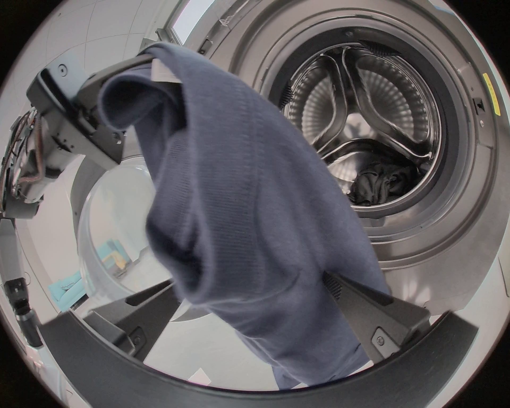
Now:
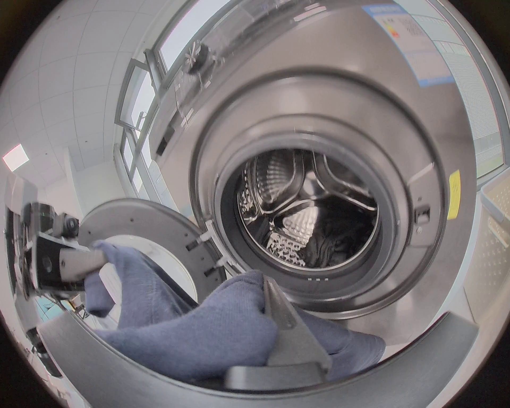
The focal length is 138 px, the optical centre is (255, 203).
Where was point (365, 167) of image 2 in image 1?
moved
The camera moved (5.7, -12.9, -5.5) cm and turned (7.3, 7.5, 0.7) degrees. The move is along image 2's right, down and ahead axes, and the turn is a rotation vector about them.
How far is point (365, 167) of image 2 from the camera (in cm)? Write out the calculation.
Same point in image 1: it moved, so can't triangulate
Estimated depth ≈ 12.0 cm
